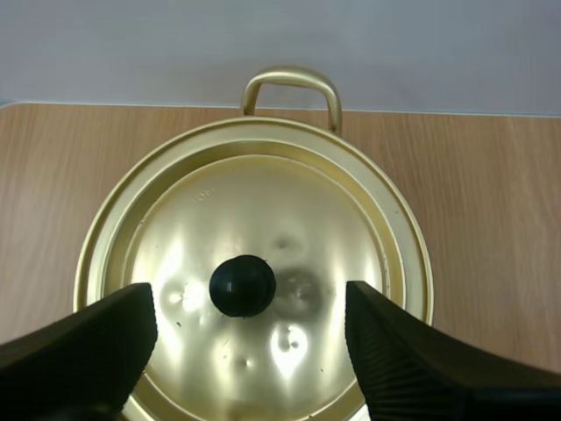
What's the depth to point (237, 218)? Tell me briefly.
Roughly 171 millimetres from the viewpoint.

Which is closer to the camera if you compare point (411, 307) and point (486, 95)? Tell me briefly.
Point (411, 307) is nearer.

How far do you reckon point (411, 307) is from point (173, 355)? Tell me briefly.
Around 114 millimetres.

How far from the camera would you say point (259, 381) is? Tell me briefly.
The camera is 154 millimetres from point (259, 381).

Now find how far point (364, 24) is from point (101, 332). Tell me briefly.
Straight line: 173 millimetres.

Distance of point (101, 332) from the lens? Tell me briefly.
Maybe 86 millimetres.

Length of the straight line joining point (237, 218) and point (486, 95)? Tell me briefly.
Just about 188 millimetres.

